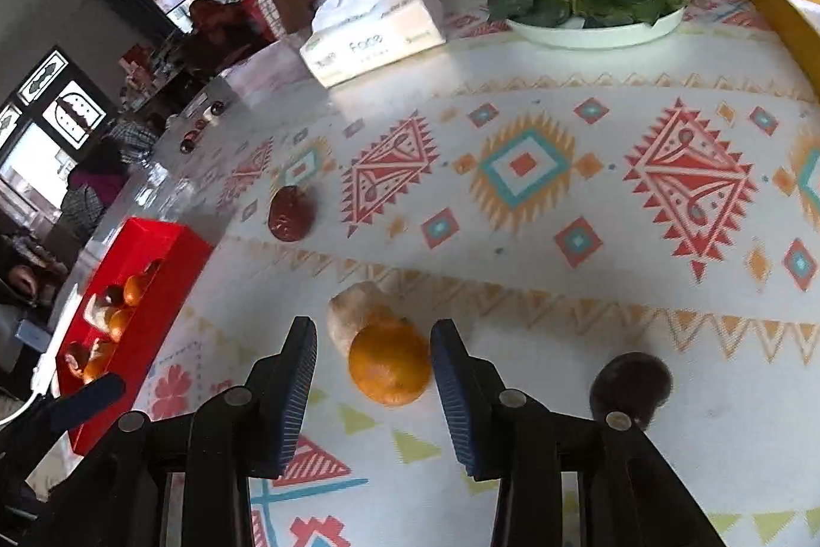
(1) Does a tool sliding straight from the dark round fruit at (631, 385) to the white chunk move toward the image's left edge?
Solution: yes
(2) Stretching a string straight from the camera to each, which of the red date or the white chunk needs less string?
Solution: the white chunk
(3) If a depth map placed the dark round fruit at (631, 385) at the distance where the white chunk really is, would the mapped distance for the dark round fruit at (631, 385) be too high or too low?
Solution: too high
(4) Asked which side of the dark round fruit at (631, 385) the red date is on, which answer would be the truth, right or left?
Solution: left
